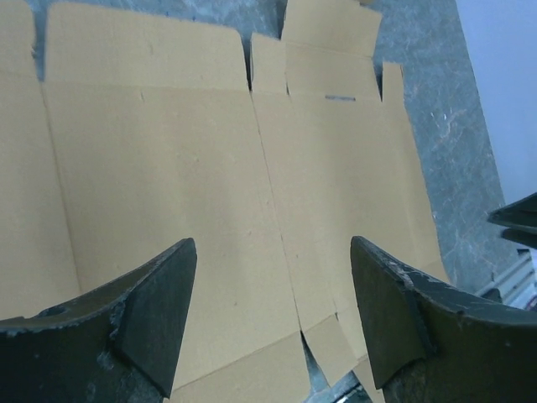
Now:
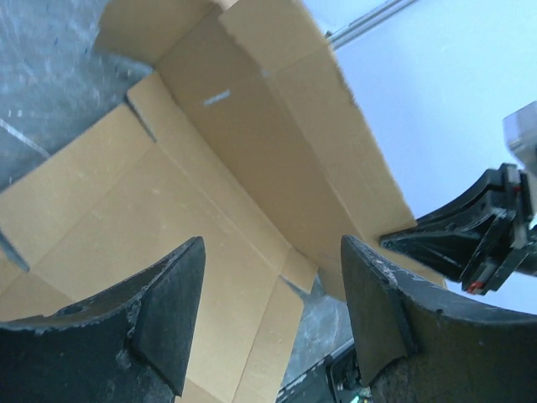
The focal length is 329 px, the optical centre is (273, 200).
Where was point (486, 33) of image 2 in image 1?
out of view
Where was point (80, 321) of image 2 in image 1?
on the gripper
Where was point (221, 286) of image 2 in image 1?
[341, 252]
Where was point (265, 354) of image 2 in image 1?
hidden
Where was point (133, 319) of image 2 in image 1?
on the gripper
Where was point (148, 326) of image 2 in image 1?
on the gripper
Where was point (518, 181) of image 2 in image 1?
out of view
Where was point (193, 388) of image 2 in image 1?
[321, 349]
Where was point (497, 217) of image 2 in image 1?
out of view
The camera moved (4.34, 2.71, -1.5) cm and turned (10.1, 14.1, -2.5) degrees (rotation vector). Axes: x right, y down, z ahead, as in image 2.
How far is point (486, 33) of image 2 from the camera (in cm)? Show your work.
Match in image 1: out of view, so can't triangulate
Estimated depth ~ 71.7 cm
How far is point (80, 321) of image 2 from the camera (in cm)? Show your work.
Match in image 1: it moves with the camera, so can't triangulate
Estimated depth ~ 6.3 cm
